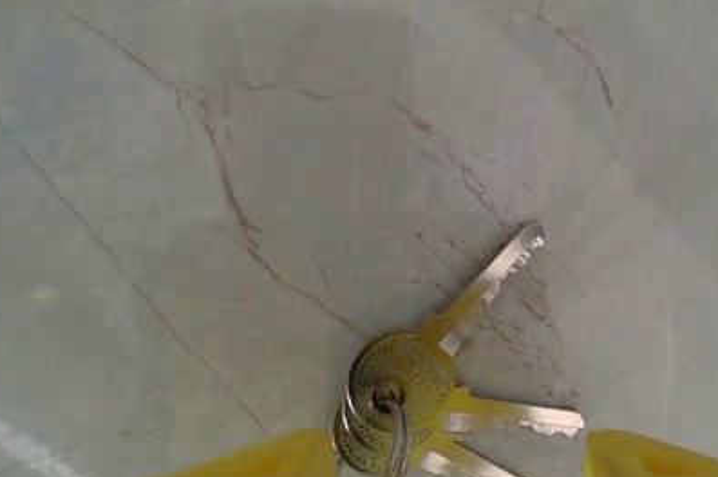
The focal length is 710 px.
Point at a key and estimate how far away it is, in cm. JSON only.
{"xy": [471, 412], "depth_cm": 11.4}
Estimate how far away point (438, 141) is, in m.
0.108
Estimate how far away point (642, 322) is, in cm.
11.9
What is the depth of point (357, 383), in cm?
10.8
